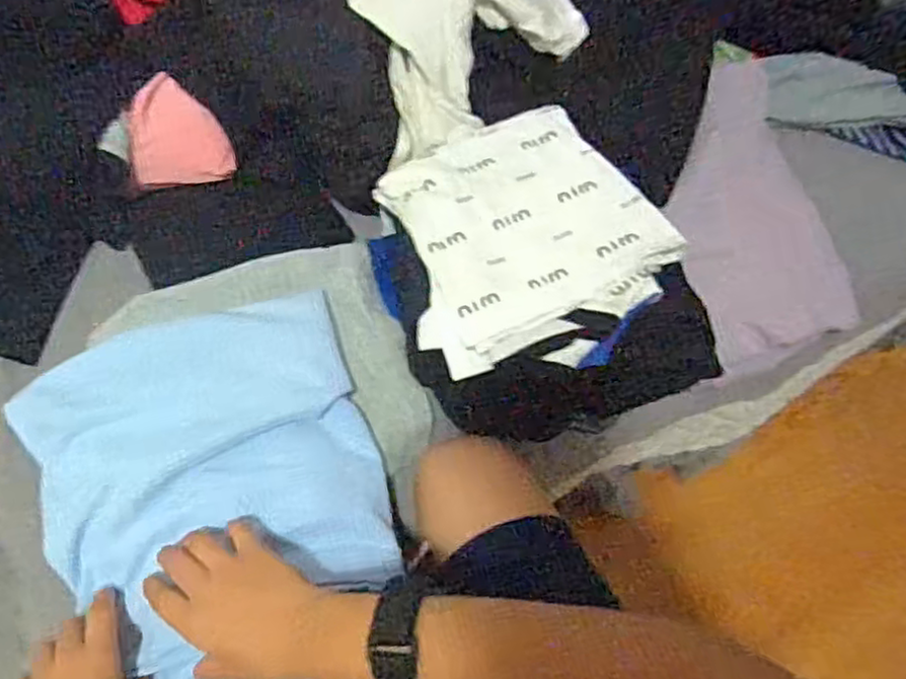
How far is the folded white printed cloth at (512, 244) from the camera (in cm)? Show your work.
Edges: (417, 346), (686, 244)
Real size ≈ 22.3 cm
Size in pixels = √((686 - 417)² + (346 - 244)²) = 288 px
Focal length ≈ 710 px
Depth = focal length × real size / size in pixels = 710 × 22.3 / 288 = 55.0 cm
